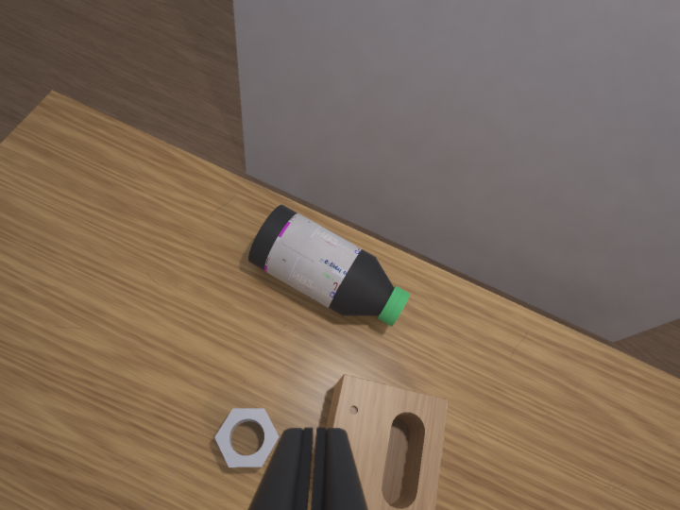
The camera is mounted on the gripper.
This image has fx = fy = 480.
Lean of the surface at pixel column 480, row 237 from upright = 0 deg
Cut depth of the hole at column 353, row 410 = 3 millimetres
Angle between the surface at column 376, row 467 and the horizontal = 0 deg
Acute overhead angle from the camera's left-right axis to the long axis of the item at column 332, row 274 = 29 deg
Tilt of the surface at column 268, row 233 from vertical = 69 deg
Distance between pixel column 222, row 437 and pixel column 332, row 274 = 138 millimetres
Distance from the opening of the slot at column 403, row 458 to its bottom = 39 millimetres
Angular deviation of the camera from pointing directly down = 25 deg
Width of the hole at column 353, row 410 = 6 millimetres
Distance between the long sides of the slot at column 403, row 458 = 24 millimetres
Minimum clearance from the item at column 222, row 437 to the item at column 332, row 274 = 89 millimetres
